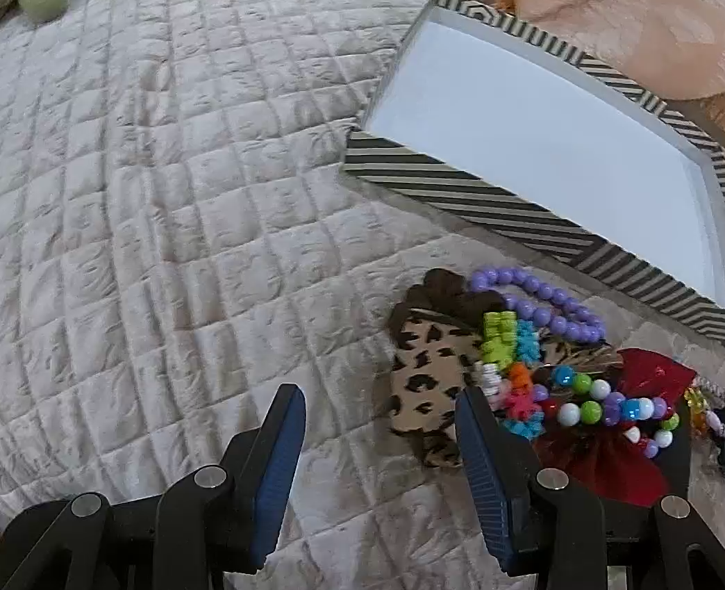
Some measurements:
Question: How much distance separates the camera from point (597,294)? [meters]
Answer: 0.239 m

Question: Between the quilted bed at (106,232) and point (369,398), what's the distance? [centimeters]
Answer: 16.1 cm

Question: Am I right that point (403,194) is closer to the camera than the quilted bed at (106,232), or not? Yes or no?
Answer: No

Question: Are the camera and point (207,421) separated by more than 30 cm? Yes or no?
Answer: No

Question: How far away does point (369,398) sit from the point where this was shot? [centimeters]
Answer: 18.6 cm

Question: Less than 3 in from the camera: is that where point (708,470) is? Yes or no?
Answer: No

